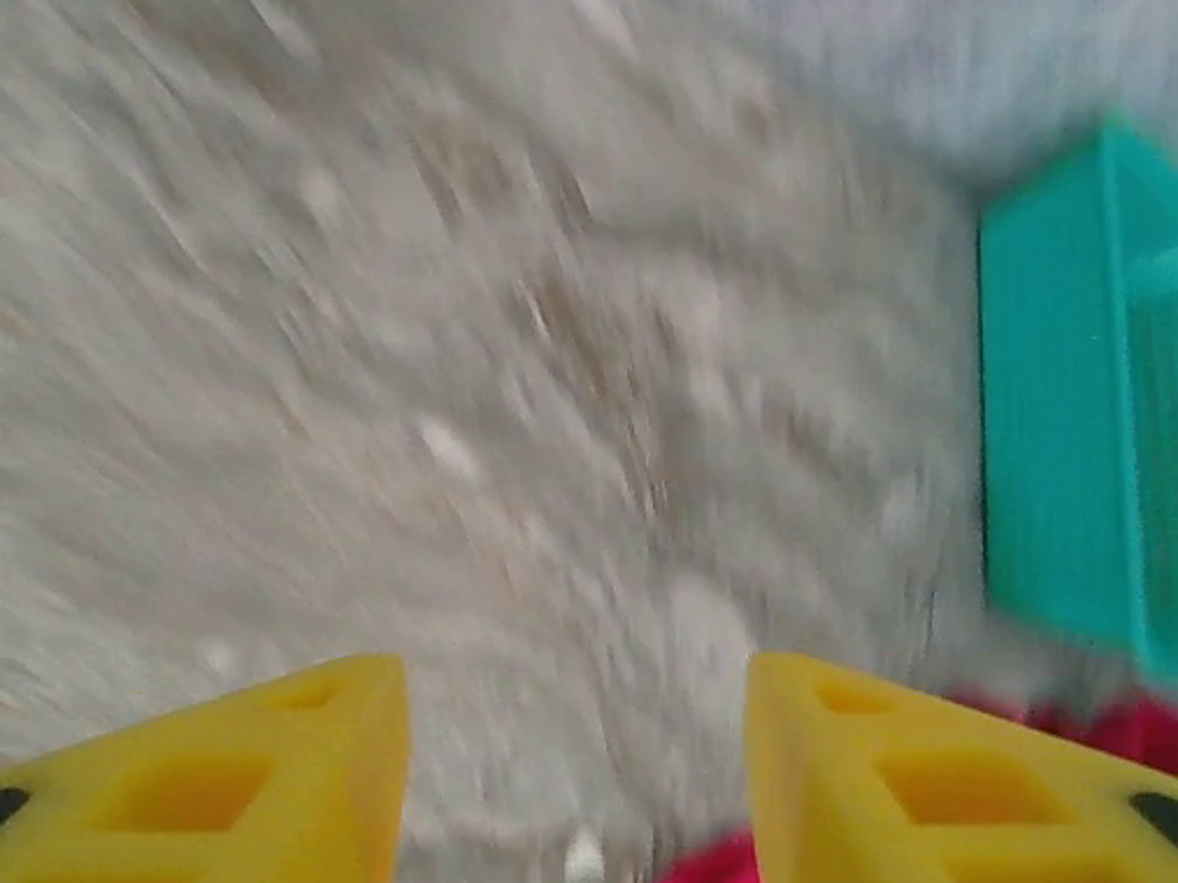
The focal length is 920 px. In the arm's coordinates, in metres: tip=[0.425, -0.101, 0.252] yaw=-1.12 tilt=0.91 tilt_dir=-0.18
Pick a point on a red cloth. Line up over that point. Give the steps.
Red cloth: pixel (728, 877)
Going straight down, the gripper lands at: (100, 624)
Offset right in the picture ≈ 0.268 m
Offset up in the picture ≈ -0.114 m
Picture right, in the arm's axes = (cos(yaw), sin(yaw)) = (cos(-1.12), sin(-1.12)) = (0.436, -0.900)
Picture up, in the arm's axes = (-sin(yaw), cos(yaw)) = (0.900, 0.436)
Move = offset right * picture right + offset up * picture up = 0.268 * (0.436, -0.900) + (-0.114) * (0.900, 0.436) = (0.014, -0.291) m
Goal = tip + move = (0.425, -0.101) + (0.014, -0.291) = (0.439, -0.392) m
Distance to move = sqrt(0.014^2 + (-0.291)^2) = 0.291 m
Lined up to begin with (within 0.02 m)? 0.291 >= 0.02, so no
